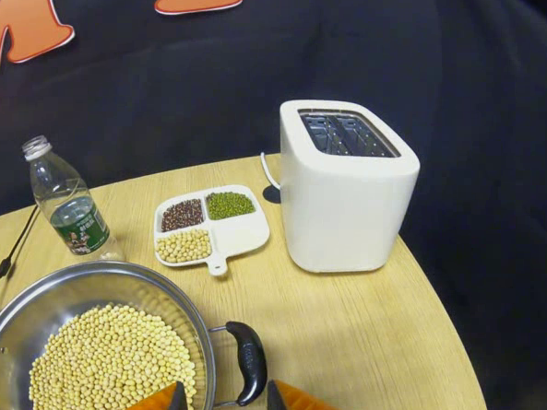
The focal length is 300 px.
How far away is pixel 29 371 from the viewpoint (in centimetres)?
18.9

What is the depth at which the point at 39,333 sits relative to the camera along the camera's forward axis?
0.740 feet

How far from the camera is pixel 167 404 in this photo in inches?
3.75

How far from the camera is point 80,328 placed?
24.3 cm

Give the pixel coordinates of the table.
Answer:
[368,333]

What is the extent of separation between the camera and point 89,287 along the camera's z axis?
26.0 centimetres

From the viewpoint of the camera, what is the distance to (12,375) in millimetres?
173

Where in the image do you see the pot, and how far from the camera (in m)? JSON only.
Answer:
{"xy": [17, 353], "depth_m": 0.195}

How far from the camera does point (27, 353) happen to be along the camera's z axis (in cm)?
20.3
